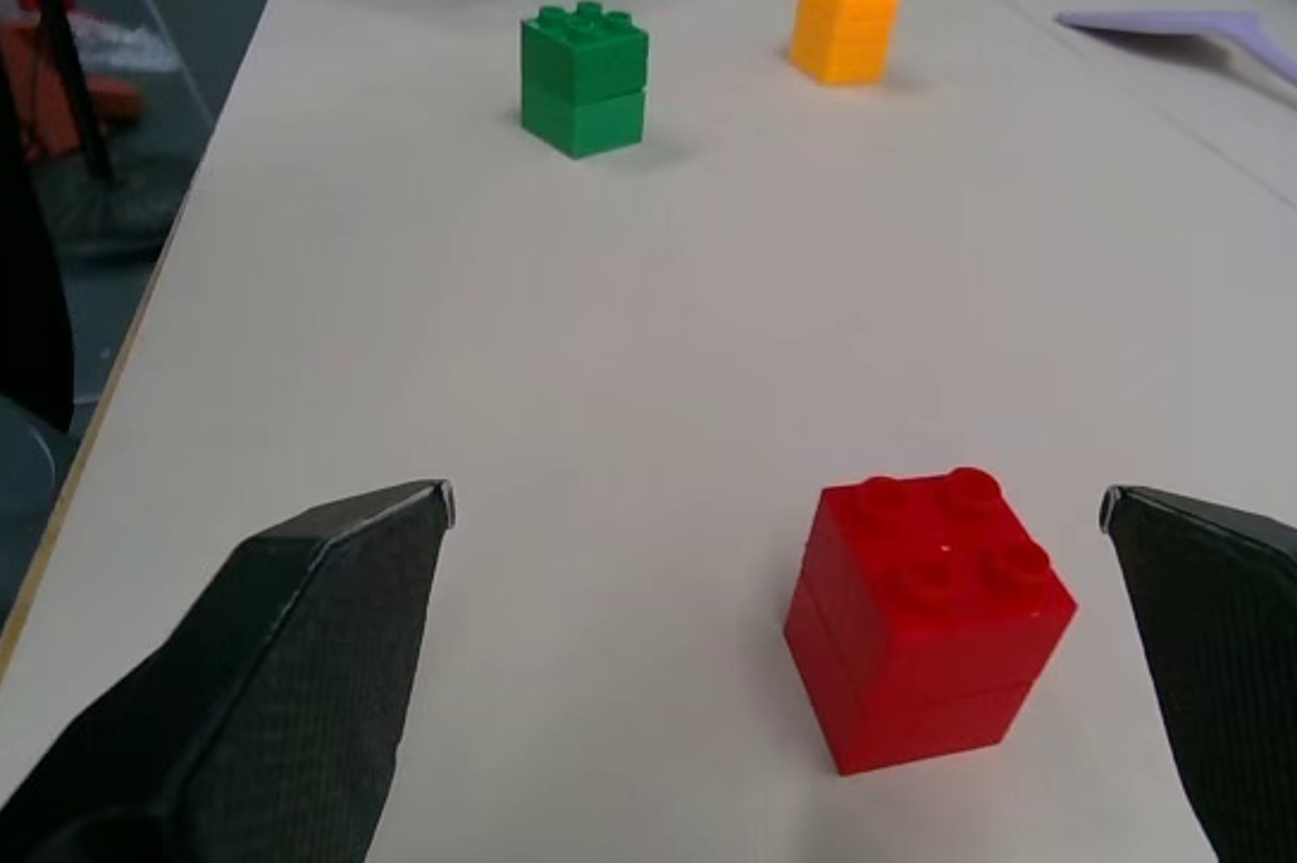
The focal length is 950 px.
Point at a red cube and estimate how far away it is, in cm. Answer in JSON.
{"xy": [933, 613], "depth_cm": 13.9}
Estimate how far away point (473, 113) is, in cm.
33.1
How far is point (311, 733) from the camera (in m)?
0.07
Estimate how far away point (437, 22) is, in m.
0.39
